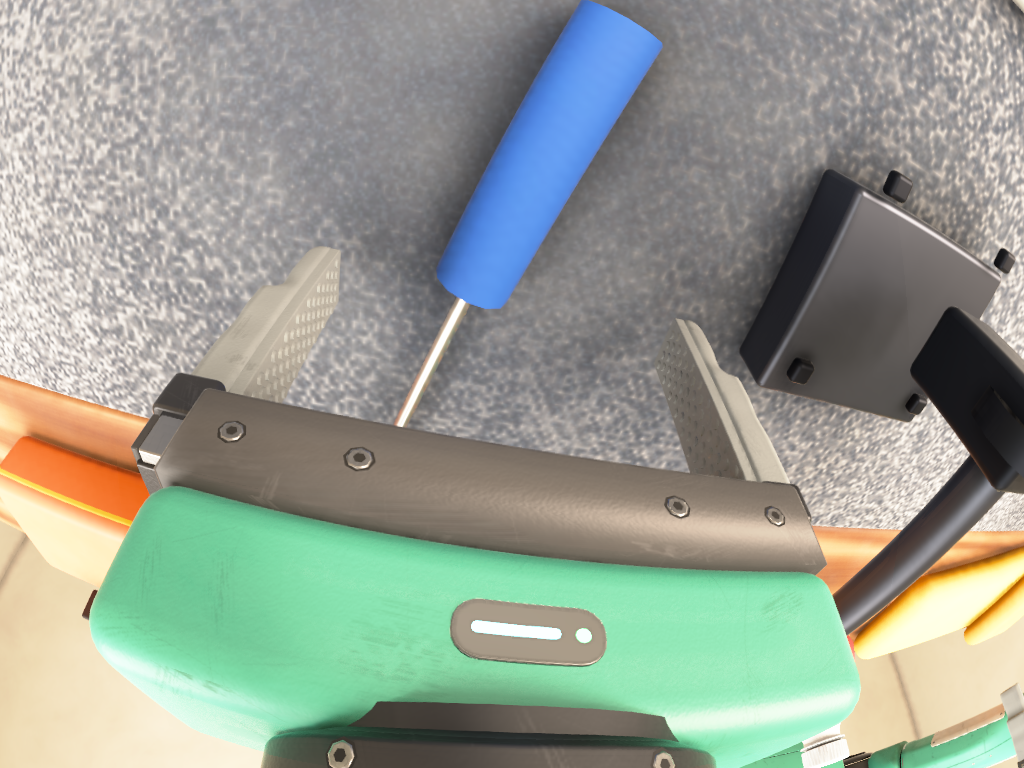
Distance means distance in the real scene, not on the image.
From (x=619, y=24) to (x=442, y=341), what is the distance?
116mm

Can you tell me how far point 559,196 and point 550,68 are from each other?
0.037 meters

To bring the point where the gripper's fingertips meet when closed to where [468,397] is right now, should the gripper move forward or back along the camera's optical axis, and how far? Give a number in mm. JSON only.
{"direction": "forward", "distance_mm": 48}

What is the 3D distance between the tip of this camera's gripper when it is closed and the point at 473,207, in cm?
3.5

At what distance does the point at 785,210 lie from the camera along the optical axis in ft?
0.514

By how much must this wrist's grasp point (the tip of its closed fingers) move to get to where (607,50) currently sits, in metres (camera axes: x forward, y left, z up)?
(-0.055, -0.026, 0.059)

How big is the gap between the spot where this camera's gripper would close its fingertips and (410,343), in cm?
5.0

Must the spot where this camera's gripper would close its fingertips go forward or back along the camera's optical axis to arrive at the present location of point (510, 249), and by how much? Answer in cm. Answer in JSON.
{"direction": "back", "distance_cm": 1.9}

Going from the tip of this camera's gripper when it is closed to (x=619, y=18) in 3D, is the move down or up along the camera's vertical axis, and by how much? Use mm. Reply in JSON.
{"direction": "up", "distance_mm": 67}

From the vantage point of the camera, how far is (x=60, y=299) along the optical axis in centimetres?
17.7

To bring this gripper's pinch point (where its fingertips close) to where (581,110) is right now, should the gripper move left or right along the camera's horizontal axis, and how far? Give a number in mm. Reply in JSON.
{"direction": "right", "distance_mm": 20}

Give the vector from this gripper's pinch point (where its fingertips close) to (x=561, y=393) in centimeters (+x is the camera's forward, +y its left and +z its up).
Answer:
(4.7, -2.2, -2.9)

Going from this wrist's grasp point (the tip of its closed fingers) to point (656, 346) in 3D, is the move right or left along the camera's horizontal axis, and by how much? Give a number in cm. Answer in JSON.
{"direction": "right", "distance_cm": 5.9}

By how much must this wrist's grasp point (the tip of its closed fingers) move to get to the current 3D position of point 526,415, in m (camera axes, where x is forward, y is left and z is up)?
(0.054, -0.008, -0.039)

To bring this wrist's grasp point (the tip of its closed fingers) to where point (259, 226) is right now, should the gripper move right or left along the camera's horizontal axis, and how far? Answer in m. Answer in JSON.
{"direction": "left", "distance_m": 0.090}

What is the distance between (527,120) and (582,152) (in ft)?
0.057

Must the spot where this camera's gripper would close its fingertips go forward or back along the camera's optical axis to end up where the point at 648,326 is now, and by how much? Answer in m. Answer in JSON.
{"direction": "forward", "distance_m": 0.026}

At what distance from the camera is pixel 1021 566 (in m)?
0.316

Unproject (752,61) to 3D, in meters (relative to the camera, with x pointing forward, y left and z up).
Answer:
(0.125, -0.076, 0.102)

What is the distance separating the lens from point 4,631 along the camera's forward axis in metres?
0.984
